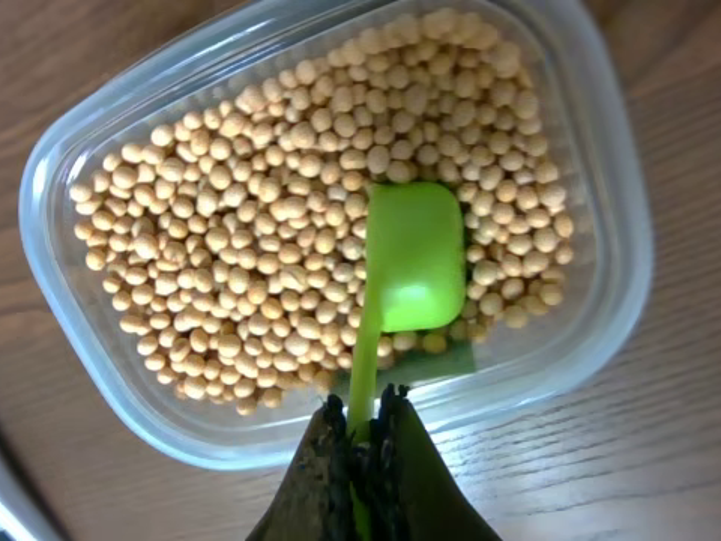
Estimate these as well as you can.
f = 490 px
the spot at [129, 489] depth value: 0.26 meters.
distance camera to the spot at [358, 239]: 0.15 meters.
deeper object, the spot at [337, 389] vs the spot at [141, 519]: The spot at [141, 519].
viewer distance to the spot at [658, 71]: 0.17 meters.
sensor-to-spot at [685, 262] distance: 0.19 meters.
